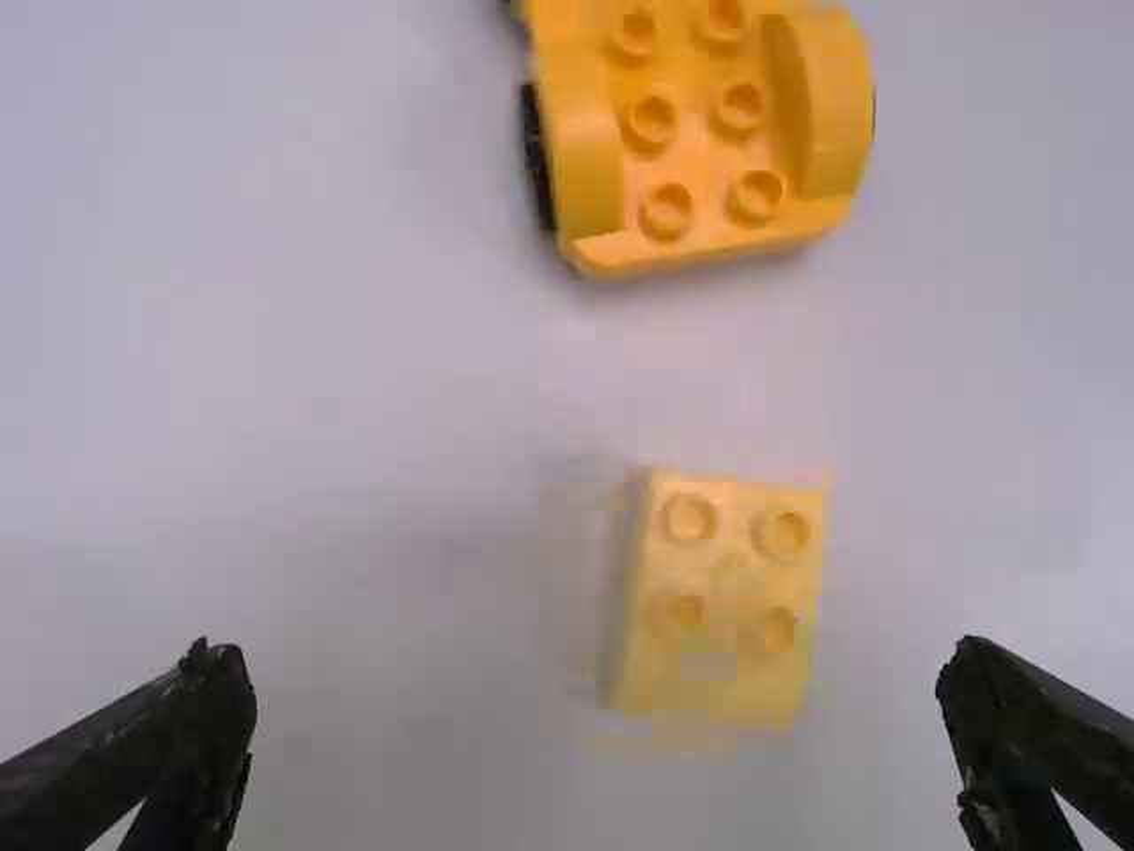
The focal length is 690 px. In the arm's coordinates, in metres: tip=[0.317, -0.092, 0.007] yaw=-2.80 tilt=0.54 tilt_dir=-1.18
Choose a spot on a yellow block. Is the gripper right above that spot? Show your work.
Yellow block: pixel (718, 594)
Where the gripper would land: (591, 621)
Offset right in the picture ~ 0.022 m
Offset up in the picture ~ 0.008 m
Picture right, in the arm's axes = (cos(yaw), sin(yaw)) = (cos(-2.80), sin(-2.80)) = (-0.942, -0.335)
Picture up, in the arm's axes = (-sin(yaw), cos(yaw)) = (0.335, -0.942)
Move = offset right * picture right + offset up * picture up = 0.022 * (-0.942, -0.335) + 0.008 * (0.335, -0.942) = (-0.018, -0.015) m
Target = tip + move = (0.317, -0.092) + (-0.018, -0.015) = (0.299, -0.107) m
Length of the move = sqrt((-0.018)**2 + (-0.015)**2) = 0.023 m
Lined up (within 0.02 m)? 0.023 >= 0.02, so no
